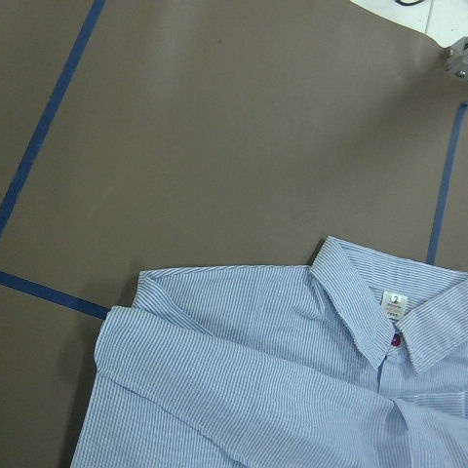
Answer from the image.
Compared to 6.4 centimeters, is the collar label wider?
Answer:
No
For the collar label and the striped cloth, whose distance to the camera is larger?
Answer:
The collar label
